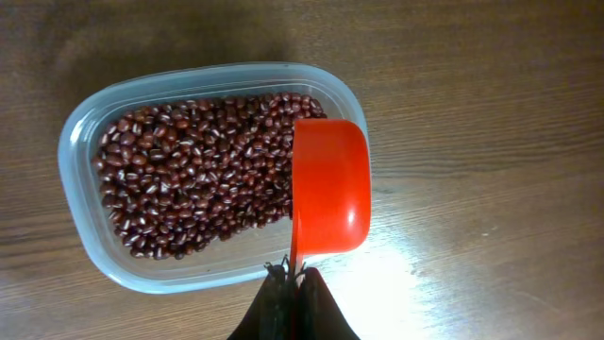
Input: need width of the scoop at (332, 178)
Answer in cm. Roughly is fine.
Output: Close to 3 centimetres.
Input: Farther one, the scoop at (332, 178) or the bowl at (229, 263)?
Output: The bowl, it's more distant.
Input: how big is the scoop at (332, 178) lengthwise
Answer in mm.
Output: 53 millimetres end to end.
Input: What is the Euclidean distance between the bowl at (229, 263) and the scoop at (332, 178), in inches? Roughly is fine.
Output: Approximately 4 inches.
